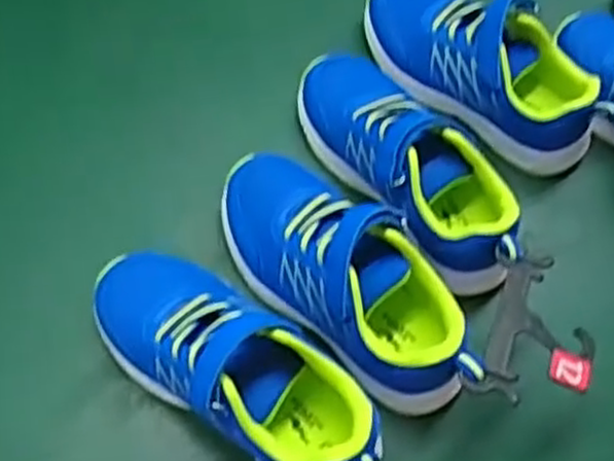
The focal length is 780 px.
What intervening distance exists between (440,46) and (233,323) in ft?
0.889

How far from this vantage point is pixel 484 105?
0.564 m

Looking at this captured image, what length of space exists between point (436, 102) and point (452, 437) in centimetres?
24.5

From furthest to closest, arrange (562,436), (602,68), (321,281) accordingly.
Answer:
(602,68), (562,436), (321,281)

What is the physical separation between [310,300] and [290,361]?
46mm

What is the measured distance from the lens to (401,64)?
23.51 inches

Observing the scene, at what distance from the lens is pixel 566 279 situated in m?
0.558

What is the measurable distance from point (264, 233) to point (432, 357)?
13.5 centimetres

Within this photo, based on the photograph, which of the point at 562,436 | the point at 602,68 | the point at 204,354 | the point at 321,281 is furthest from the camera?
the point at 602,68

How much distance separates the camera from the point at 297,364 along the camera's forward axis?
0.462 metres

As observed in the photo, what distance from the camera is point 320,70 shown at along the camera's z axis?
57.3 centimetres

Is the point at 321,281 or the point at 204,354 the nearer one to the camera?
the point at 204,354

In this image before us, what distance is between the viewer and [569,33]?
1.995ft

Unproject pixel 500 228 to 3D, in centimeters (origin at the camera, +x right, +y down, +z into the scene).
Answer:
(12.2, -0.1, 49.1)

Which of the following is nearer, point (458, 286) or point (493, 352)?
point (493, 352)

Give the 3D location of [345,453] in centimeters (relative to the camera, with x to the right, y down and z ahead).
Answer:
(2.0, 11.9, 42.2)

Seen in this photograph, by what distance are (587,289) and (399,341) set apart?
0.156m

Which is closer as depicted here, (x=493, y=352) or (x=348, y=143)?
(x=493, y=352)

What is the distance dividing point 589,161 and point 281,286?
0.871ft

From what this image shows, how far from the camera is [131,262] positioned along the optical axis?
50.7cm

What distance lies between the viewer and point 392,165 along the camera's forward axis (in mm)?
501

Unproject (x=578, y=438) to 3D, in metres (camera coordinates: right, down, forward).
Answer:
(0.187, 0.143, 0.537)

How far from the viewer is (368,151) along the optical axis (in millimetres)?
528
